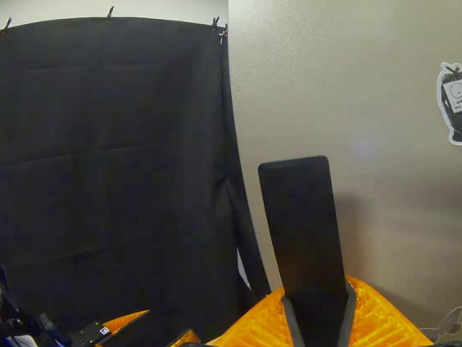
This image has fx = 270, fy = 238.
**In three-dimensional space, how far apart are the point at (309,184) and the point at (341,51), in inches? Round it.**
4 inches

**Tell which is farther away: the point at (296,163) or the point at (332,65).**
the point at (332,65)

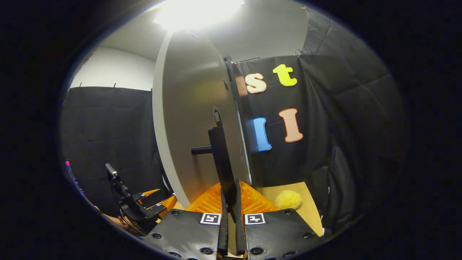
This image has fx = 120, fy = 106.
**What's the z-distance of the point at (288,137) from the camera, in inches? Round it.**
36 inches

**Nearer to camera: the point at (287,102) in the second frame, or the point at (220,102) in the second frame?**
the point at (220,102) in the second frame

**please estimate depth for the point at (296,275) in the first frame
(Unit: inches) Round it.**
5 inches

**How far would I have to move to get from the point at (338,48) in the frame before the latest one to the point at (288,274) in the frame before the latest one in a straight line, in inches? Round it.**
6 inches

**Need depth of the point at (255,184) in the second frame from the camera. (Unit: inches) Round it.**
19 inches

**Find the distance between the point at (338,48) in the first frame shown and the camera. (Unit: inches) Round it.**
5 inches

